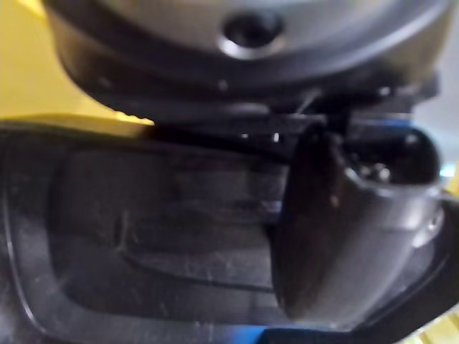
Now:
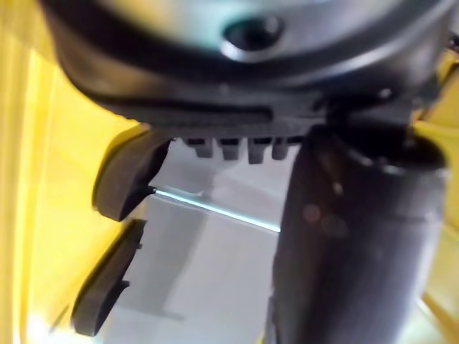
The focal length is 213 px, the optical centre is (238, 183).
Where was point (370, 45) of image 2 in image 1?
moved
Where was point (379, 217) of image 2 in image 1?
moved
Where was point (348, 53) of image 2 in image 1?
moved
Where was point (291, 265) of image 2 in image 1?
on the gripper
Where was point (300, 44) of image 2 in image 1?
moved
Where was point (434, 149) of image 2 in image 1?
on the gripper
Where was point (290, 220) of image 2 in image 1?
on the gripper
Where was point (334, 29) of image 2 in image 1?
moved
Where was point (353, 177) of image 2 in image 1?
moved
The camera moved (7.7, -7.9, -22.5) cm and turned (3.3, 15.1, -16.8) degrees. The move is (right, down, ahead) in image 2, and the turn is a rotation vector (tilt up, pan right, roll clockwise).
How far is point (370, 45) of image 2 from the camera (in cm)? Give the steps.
In image 1: it moved, so can't triangulate
Estimated depth ≈ 4.2 cm
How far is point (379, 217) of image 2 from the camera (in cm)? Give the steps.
In image 1: it moved, so can't triangulate
Estimated depth ≈ 4.6 cm
